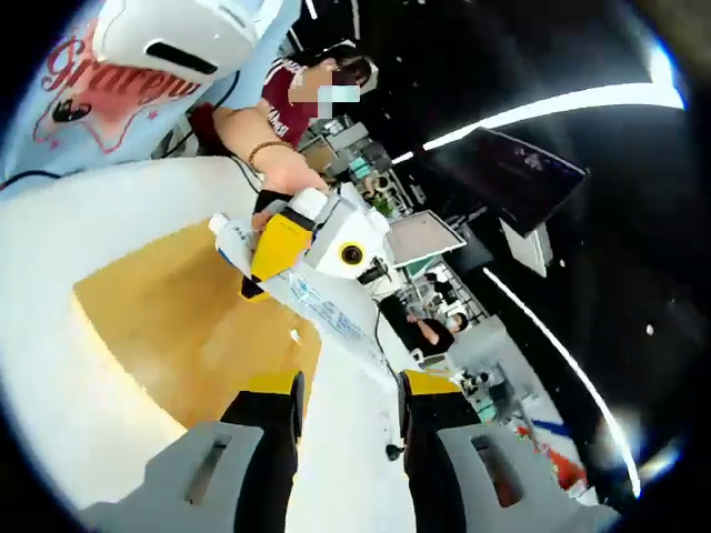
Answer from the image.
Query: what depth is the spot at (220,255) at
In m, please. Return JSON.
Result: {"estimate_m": 0.208}
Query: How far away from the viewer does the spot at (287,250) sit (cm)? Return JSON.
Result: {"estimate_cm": 13.8}
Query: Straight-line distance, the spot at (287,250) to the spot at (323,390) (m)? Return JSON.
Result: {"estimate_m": 0.235}
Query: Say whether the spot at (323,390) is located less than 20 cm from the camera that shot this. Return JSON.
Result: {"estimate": false}
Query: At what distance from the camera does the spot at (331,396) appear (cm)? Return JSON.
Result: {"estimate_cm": 29.5}
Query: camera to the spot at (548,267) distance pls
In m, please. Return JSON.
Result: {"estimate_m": 2.344}
